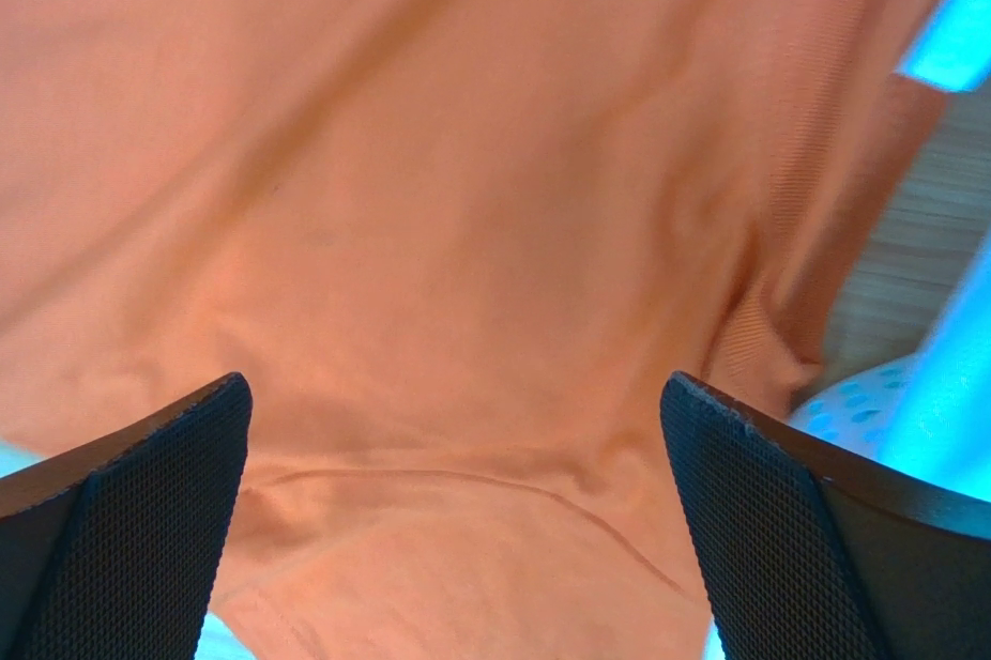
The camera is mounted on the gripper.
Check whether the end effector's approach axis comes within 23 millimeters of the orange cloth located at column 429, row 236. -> No
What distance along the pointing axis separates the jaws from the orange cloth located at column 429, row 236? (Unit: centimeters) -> Close to 8.1 centimeters.
